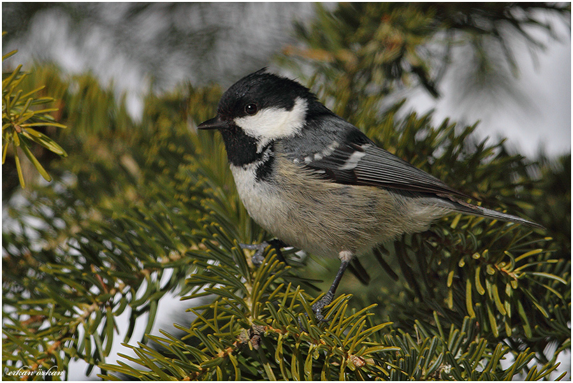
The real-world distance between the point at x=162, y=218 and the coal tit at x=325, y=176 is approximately 4.8cm.
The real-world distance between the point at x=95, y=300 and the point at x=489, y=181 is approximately 11.2cm.
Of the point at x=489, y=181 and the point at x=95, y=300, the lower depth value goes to the point at x=95, y=300.
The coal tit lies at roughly 17.0cm from the camera.
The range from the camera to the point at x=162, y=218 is 15.8cm.
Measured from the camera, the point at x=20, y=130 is 13.3cm away.
